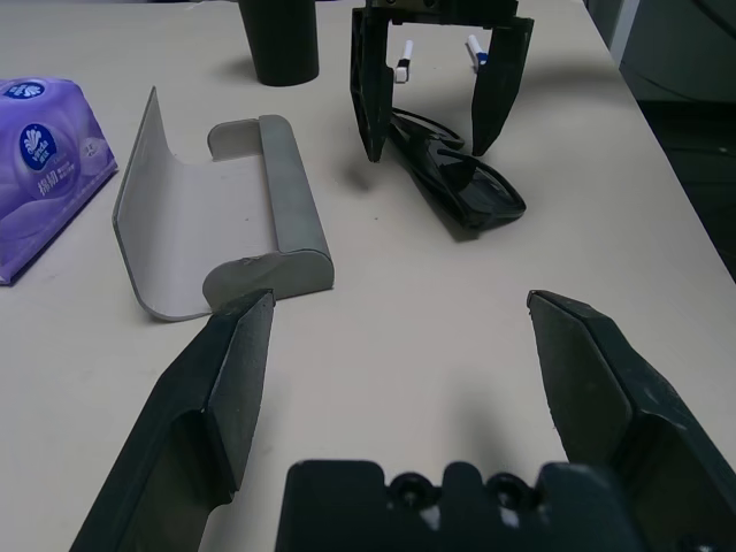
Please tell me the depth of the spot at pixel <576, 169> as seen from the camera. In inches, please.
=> 10.9 inches
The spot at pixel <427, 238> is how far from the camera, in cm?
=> 23.5 centimeters
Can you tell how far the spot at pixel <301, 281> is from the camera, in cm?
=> 20.5 centimeters
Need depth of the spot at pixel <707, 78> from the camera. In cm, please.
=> 185.9 centimeters
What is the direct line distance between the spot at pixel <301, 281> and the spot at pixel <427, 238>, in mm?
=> 71 millimeters
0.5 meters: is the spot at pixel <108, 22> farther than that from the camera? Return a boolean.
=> True
